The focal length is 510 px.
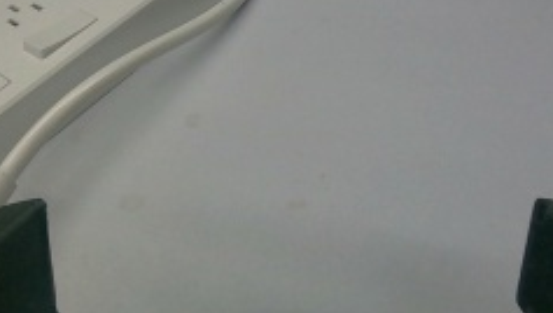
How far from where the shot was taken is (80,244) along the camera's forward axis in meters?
0.169

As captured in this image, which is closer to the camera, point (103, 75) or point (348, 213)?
point (348, 213)

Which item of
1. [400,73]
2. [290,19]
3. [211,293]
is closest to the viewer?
[211,293]

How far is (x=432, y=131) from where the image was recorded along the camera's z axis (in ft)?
0.622

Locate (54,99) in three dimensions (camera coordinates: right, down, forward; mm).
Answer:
(-87, -23, 195)

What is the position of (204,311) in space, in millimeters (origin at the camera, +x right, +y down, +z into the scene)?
(-22, 47, 150)

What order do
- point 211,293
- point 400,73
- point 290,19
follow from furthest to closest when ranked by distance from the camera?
point 290,19, point 400,73, point 211,293

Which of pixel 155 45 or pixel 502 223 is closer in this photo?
pixel 502 223

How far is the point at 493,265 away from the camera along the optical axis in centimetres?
15.3

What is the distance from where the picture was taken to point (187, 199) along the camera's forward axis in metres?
0.178

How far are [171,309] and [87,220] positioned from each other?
0.049 metres

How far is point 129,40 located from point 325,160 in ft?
0.326

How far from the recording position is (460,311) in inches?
5.68

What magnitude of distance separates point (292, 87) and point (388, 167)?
0.182ft

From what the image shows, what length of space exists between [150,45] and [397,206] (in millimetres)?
116

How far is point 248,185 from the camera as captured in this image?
180 millimetres

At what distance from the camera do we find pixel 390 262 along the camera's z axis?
15.6 centimetres

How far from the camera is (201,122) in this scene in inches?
8.00

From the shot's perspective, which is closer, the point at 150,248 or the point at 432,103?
the point at 150,248

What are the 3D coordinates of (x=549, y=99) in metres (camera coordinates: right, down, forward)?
(0.100, -0.021, 0.196)

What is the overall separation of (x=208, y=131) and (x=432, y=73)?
9.2cm

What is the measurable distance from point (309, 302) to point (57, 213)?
0.319 ft

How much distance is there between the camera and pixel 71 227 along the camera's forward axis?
17.4 centimetres
